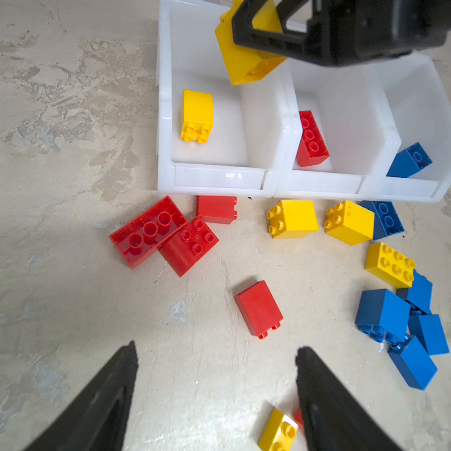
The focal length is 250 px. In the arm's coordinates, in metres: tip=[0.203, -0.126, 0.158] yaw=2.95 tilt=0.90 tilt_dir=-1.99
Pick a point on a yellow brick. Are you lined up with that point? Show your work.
Yellow brick: pixel (291, 217)
Where the gripper would land if lowered straight down: (176, 345)
Error right in the image ≈ 0.105 m
Error up in the image ≈ 0.113 m
Image right, in the arm's axes = (cos(yaw), sin(yaw)) = (cos(2.95), sin(2.95)) = (-0.982, 0.190)
Image up, in the arm's axes = (-sin(yaw), cos(yaw)) = (-0.190, -0.982)
Move = error right · image right + error up · image up = 0.105 · (-0.982, 0.190) + 0.113 · (-0.190, -0.982) = (-0.125, -0.091) m
Goal = tip + move = (0.203, -0.126) + (-0.125, -0.091) = (0.078, -0.217) m
Distance to move = √((-0.125)² + (-0.091)²) = 0.155 m
Lined up (within 0.02 m)? 0.155 ≥ 0.02, so no
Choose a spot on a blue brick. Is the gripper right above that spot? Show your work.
Blue brick: pixel (426, 327)
Where the gripper would land if lowered straight down: (176, 345)
Error right in the image ≈ 0.271 m
Error up in the image ≈ 0.014 m
Image right, in the arm's axes = (cos(yaw), sin(yaw)) = (cos(2.95), sin(2.95)) = (-0.982, 0.190)
Image up, in the arm's axes = (-sin(yaw), cos(yaw)) = (-0.190, -0.982)
Move = error right · image right + error up · image up = 0.271 · (-0.982, 0.190) + 0.014 · (-0.190, -0.982) = (-0.269, 0.038) m
Goal = tip + move = (0.203, -0.126) + (-0.269, 0.038) = (-0.066, -0.088) m
Distance to move = √((-0.269)² + 0.038²) = 0.272 m
Lined up (within 0.02 m)? 0.272 ≥ 0.02, so no
